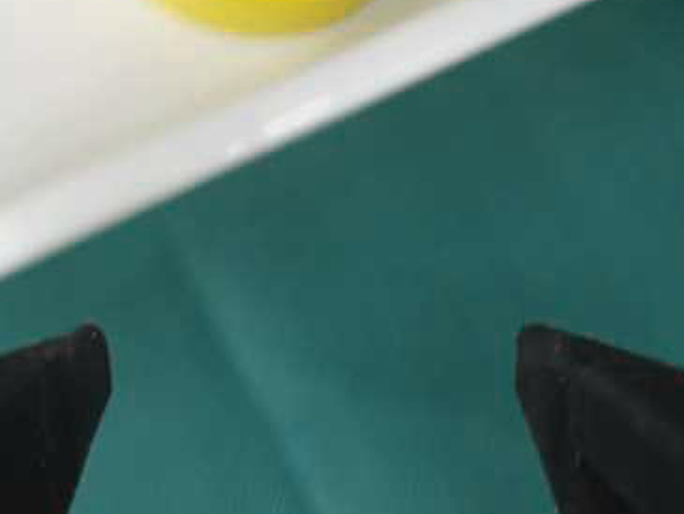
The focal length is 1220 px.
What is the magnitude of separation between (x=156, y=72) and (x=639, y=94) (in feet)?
0.348

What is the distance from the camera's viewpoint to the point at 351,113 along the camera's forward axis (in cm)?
26.4

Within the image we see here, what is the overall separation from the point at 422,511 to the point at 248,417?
0.040 meters

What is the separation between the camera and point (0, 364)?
13.3cm

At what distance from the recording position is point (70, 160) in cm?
25.2

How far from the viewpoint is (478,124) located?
0.876 feet

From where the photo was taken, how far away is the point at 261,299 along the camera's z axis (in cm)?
25.3

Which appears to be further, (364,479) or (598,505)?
(364,479)

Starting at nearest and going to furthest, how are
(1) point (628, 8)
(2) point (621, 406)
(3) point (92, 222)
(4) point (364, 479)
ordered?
(2) point (621, 406) < (3) point (92, 222) < (4) point (364, 479) < (1) point (628, 8)

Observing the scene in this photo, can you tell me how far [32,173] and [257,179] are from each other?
0.152ft

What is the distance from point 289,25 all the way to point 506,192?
0.058m

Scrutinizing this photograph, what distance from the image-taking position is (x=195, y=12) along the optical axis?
0.830ft

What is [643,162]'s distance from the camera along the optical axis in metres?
0.270

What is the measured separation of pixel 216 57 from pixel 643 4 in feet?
0.318

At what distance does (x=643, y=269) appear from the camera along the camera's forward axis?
0.265 m

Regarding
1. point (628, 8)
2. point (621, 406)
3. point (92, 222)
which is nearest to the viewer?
point (621, 406)

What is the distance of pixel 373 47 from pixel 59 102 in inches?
2.84

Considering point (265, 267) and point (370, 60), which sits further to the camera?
point (265, 267)

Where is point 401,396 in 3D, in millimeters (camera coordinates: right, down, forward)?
(12, 29, 252)

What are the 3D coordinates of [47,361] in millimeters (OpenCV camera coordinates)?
(-33, 12, 134)

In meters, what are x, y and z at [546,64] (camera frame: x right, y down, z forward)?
(0.045, -0.042, 0.272)

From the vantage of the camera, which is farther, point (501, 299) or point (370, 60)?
point (501, 299)

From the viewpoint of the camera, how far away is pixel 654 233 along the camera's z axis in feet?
0.875
